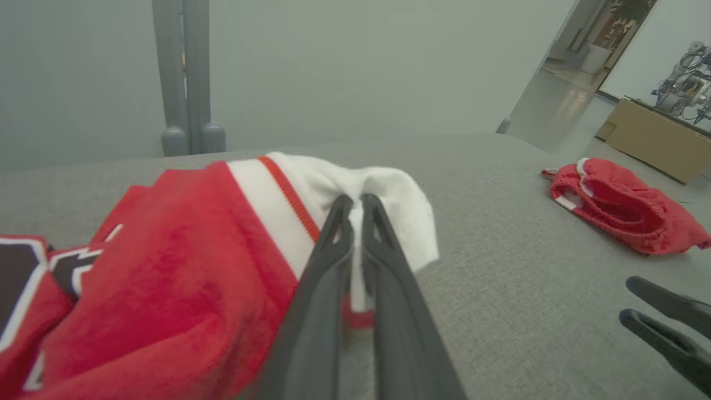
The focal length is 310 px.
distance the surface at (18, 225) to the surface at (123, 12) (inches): 14.2
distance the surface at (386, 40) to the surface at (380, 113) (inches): 7.1
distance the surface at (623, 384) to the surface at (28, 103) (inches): 28.0
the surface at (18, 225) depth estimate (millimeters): 174
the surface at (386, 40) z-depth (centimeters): 64.0
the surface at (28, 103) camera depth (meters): 0.388
